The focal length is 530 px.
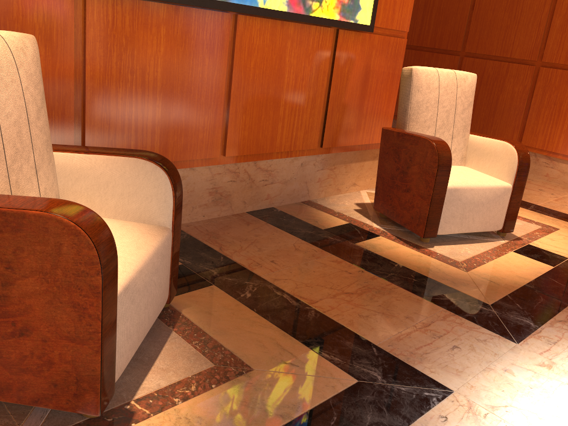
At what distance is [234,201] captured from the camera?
10.4 ft

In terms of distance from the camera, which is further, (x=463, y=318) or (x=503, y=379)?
(x=463, y=318)

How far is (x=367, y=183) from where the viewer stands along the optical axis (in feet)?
13.3

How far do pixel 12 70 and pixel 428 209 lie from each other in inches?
85.6

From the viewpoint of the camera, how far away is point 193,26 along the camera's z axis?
8.40ft

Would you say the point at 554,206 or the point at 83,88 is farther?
the point at 554,206

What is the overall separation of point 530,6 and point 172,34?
12.9ft

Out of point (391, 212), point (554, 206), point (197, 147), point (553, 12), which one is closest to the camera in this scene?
point (197, 147)

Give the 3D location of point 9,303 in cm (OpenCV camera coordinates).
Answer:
(-68, 22, 135)

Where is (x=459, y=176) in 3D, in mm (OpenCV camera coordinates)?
(1039, -216, 3140)

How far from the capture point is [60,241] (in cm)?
128

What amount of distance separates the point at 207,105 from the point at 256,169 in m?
0.58

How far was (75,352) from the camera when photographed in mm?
1377

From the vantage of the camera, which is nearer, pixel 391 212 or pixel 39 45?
pixel 39 45

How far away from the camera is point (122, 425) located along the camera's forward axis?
1478 mm

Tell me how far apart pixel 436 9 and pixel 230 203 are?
381 cm

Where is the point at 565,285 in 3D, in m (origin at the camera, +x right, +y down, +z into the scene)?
(1.46, 0.37, 2.75)

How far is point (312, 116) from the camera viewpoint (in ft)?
11.0

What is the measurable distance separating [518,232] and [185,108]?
2.30m

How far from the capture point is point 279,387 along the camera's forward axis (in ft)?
5.60

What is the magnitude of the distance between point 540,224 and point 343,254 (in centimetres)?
176

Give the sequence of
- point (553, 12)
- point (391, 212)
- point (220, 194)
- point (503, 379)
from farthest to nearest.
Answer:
point (553, 12), point (391, 212), point (220, 194), point (503, 379)

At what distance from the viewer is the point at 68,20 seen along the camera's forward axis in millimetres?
2161
